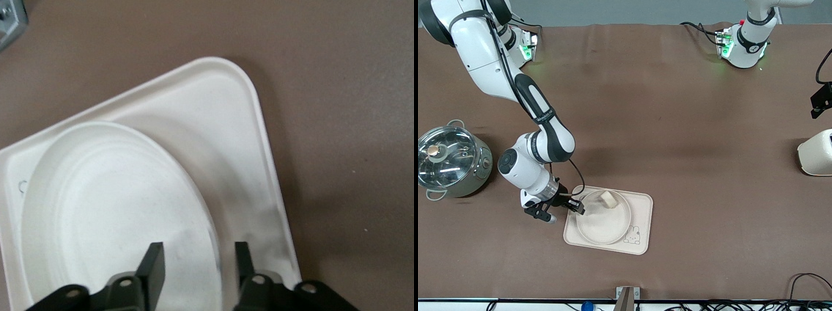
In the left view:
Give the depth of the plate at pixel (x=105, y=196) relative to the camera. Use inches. That's 8.7 inches.
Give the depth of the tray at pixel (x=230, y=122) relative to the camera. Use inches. That's 7.0 inches.
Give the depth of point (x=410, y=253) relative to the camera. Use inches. That's 5.4 inches.
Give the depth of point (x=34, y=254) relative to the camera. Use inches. That's 9.5 inches.
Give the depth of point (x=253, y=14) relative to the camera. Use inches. That's 6.7 inches.
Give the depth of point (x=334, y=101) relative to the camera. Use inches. That's 5.9 inches.
